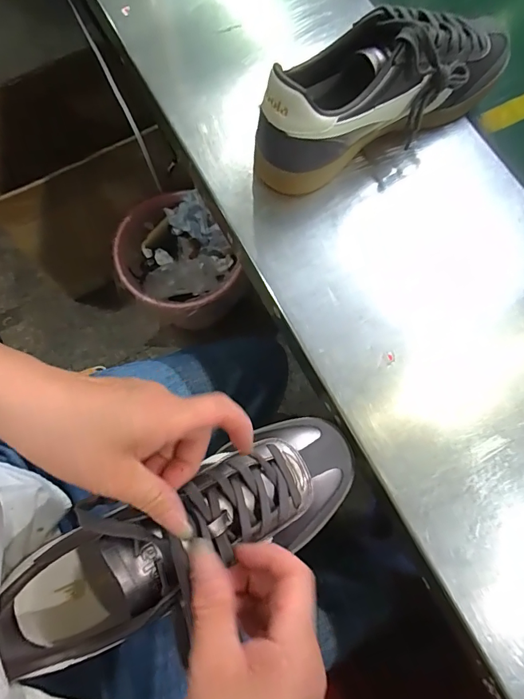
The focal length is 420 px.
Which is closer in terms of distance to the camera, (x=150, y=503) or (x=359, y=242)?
(x=150, y=503)

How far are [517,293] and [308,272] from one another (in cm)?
20.6

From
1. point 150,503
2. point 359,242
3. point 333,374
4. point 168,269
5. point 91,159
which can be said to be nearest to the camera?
point 150,503

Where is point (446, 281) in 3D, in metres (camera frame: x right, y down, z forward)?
(0.186, -0.069, 0.423)

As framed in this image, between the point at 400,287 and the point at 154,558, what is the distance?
334 mm

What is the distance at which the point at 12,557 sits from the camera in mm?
301

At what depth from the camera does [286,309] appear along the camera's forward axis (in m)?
0.36

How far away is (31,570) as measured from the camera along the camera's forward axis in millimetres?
265

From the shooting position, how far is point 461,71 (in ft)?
1.17

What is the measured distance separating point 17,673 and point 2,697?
48mm

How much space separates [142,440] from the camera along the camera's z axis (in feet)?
0.74

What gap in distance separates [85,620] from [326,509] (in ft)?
0.63

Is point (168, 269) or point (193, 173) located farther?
point (168, 269)

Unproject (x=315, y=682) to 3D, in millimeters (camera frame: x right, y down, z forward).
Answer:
(26, 162, 206)

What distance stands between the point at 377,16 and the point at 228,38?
0.19m

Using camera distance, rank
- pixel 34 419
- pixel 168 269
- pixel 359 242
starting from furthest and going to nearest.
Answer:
pixel 168 269 → pixel 359 242 → pixel 34 419

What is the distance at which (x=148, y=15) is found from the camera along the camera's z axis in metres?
0.46

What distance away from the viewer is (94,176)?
0.77 meters

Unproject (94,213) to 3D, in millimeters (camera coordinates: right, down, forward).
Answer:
(-329, -267, 819)

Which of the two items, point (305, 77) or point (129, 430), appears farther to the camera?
point (305, 77)

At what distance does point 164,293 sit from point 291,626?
2.501 feet

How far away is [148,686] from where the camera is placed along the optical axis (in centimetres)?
34.1

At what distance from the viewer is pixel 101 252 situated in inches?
35.62
